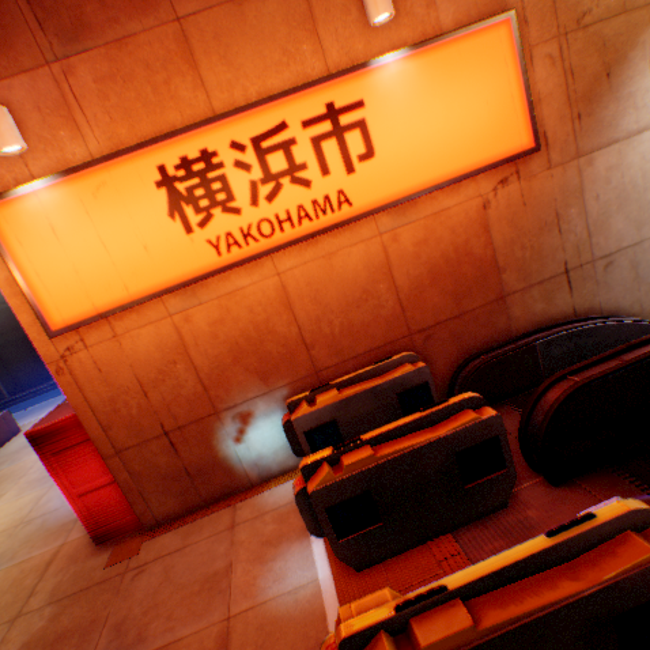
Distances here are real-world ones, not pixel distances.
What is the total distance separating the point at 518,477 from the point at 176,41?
6.24 meters

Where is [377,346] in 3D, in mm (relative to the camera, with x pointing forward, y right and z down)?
(6331, 763, 336)

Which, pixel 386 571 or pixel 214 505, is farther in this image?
pixel 214 505

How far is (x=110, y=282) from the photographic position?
5443 mm

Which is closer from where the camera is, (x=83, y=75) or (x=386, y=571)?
(x=386, y=571)

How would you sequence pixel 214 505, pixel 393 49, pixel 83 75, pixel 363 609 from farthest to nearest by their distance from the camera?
pixel 214 505, pixel 393 49, pixel 83 75, pixel 363 609

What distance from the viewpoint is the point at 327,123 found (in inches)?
219

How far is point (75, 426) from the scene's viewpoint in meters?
6.00

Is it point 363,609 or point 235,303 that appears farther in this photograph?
point 235,303

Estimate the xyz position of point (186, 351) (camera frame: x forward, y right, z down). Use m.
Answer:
(5.92, -1.87, 0.39)

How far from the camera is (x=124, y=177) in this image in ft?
17.4

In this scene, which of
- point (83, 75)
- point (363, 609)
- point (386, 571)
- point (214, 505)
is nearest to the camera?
point (363, 609)

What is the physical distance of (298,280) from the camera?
600cm

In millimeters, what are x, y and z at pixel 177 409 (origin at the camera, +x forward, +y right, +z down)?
(6021, -2066, 1215)

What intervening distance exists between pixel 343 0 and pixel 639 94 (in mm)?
4259

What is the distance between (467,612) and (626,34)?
7.43 metres

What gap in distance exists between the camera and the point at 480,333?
6.56 m

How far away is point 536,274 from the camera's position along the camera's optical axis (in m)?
6.54

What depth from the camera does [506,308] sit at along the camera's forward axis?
21.5 feet

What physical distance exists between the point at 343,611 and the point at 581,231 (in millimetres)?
6303

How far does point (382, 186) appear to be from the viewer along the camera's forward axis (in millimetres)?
5781

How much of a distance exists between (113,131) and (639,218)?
733 cm

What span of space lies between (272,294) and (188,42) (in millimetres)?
3004
